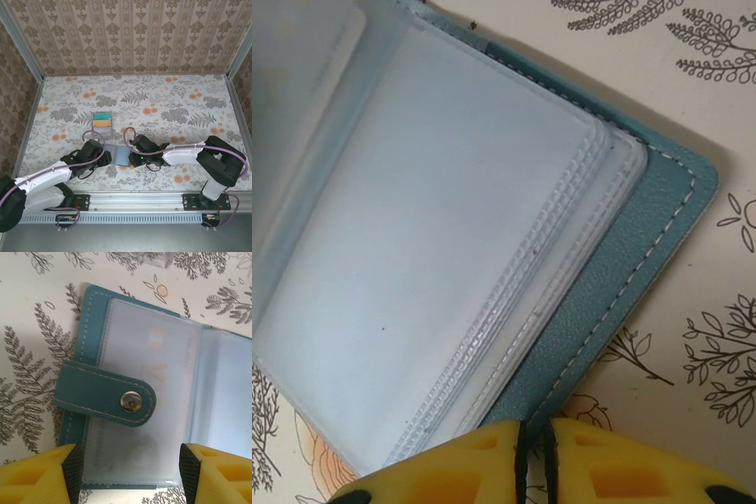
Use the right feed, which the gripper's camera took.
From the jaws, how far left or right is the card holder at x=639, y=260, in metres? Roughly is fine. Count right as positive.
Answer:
0.02
